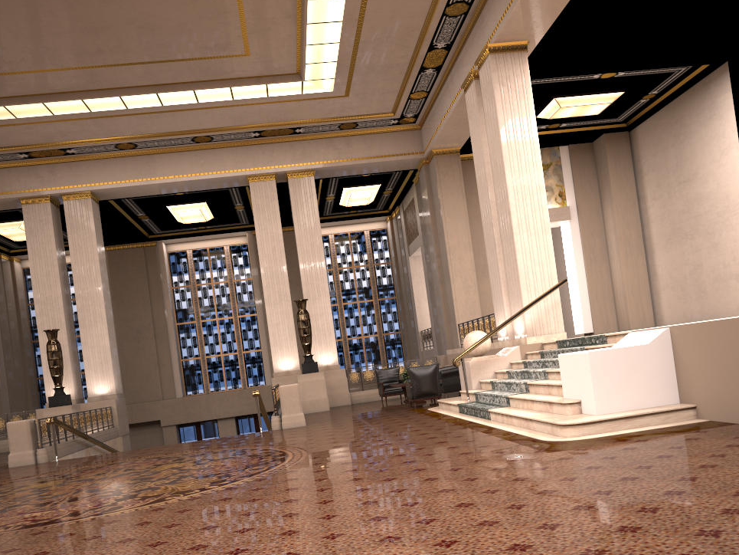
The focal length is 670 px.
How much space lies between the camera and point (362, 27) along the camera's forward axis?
13.4m

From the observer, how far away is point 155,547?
4.16 m

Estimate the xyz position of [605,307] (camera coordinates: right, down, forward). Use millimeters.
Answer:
(6607, 856, 18924)

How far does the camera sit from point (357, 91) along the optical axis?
16.3m

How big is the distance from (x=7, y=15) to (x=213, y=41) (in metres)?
3.46

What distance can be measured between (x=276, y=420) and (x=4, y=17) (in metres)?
8.15

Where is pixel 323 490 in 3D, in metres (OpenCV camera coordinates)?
(-0.38, 1.76, 5.44)

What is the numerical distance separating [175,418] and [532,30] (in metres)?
17.3

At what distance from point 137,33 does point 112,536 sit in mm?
10452

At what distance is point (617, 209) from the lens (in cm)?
1862

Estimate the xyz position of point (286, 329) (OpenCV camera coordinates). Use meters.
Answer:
(-2.20, 1.38, 17.87)

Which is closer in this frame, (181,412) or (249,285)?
(181,412)

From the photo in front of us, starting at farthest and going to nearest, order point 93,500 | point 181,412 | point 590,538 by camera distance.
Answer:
point 181,412, point 93,500, point 590,538

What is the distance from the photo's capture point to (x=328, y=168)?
61.0ft

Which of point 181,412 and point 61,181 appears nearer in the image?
point 61,181

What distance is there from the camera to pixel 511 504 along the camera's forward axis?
4.08 m

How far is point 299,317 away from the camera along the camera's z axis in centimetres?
1657

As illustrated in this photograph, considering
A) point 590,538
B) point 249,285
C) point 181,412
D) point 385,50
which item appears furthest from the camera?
point 249,285

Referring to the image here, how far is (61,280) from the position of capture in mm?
17547

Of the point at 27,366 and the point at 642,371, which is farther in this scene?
the point at 27,366

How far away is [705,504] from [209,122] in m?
15.4

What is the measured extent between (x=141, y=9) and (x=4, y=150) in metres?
6.98

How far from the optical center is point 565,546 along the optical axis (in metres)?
3.09
